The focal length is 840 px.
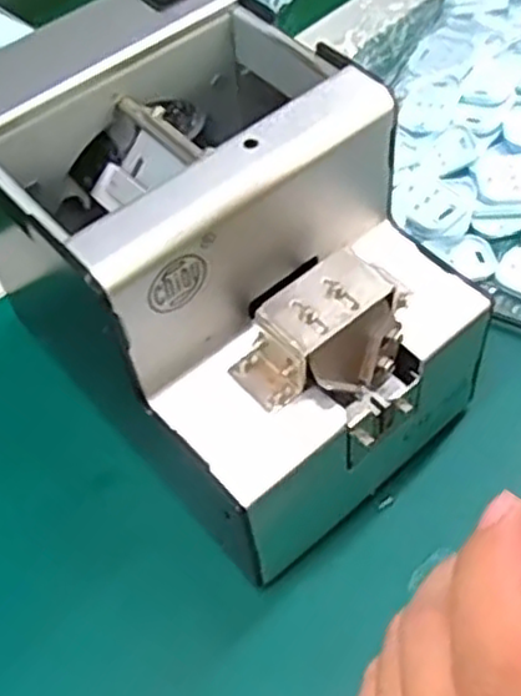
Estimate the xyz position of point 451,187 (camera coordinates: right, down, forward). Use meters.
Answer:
(0.102, -0.085, 0.437)

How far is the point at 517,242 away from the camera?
0.424m

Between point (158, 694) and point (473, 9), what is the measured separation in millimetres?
415

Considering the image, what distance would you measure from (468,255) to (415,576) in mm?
170

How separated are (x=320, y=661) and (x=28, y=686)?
0.115 metres

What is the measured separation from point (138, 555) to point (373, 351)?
0.138 m

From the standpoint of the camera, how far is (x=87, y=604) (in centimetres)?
34.9

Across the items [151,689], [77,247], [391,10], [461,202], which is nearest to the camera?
[77,247]

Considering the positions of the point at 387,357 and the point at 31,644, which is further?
the point at 31,644

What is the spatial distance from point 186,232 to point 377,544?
0.158 metres

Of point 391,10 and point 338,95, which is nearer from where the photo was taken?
point 338,95

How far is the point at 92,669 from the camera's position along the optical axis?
33.5 cm

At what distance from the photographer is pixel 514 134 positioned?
1.488 feet

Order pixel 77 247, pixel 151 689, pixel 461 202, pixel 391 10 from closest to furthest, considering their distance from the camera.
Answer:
pixel 77 247 < pixel 151 689 < pixel 461 202 < pixel 391 10

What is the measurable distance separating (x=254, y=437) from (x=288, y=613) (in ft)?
0.282

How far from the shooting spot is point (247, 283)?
31.8 cm

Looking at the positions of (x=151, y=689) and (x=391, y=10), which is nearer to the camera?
(x=151, y=689)

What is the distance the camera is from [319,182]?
33.0cm

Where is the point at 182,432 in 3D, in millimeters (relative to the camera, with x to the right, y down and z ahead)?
(-26, 29, 289)

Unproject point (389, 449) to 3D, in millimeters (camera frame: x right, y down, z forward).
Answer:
(53, 41, 339)

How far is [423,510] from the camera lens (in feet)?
1.143

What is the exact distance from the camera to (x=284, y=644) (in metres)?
0.323

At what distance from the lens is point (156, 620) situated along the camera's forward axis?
33.9 cm
